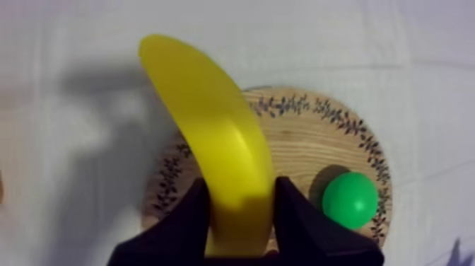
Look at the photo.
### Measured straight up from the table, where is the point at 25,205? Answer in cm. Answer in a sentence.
The point at 25,205 is 0.0 centimeters above the table.

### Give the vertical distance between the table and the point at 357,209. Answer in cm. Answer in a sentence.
Measured up from the table, the point at 357,209 is at 5.7 centimeters.

